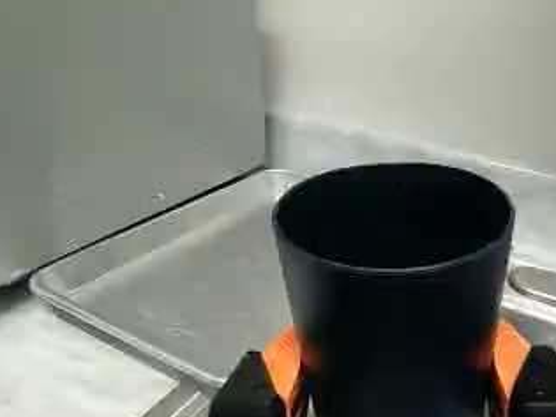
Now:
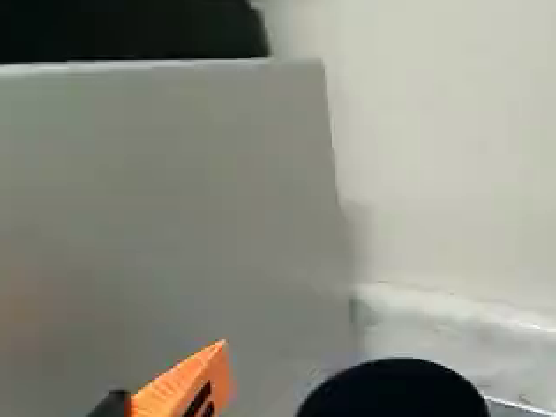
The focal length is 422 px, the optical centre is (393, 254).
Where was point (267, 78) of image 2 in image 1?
out of view
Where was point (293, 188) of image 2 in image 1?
out of view
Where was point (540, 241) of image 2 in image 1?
[406, 73]
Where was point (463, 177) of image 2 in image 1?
[356, 15]
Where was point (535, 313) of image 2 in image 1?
[399, 133]
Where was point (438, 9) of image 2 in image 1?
out of view
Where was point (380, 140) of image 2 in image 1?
out of view
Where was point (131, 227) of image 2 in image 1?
out of view
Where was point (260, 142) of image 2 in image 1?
out of view
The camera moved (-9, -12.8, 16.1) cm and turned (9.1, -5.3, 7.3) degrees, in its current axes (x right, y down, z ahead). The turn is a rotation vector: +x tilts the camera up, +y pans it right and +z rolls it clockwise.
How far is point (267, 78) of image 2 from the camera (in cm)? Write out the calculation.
Same point in image 1: out of view, so can't triangulate
Depth ≈ 27.7 cm
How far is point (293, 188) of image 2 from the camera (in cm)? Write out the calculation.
Same point in image 1: out of view, so can't triangulate
Depth ≈ 31.2 cm
